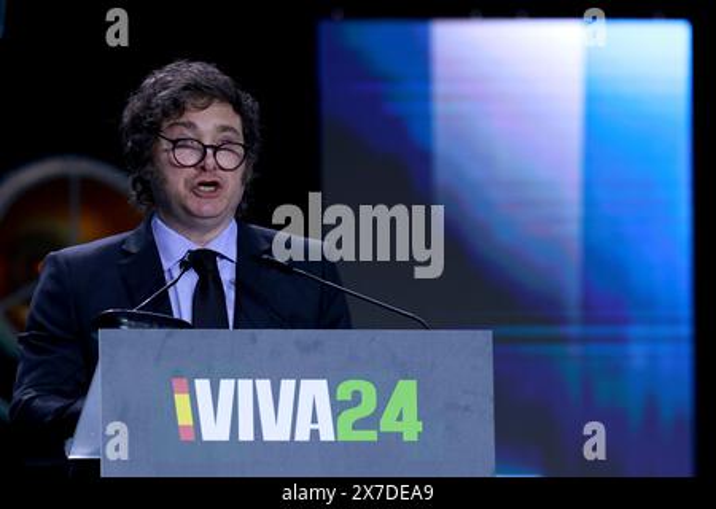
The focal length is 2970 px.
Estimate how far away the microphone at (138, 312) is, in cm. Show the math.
Edges: (95, 332), (181, 319)
Actual span across the line of sight ≈ 17.2 cm
Span in the image = √((181 − 95)² + (332 − 319)²) = 87 px
Distance from the camera = focal length × actual span ÷ span in the image = 2970 × 17.2 ÷ 87 = 587.2 cm
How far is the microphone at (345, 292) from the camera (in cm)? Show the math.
Edges: (260, 255), (429, 324)
Actual span across the line of sight ≈ 39.2 cm
Span in the image = √((429 − 260)² + (324 − 255)²) = 183 px
Distance from the camera = focal length × actual span ÷ span in the image = 2970 × 39.2 ÷ 183 = 636.2 cm
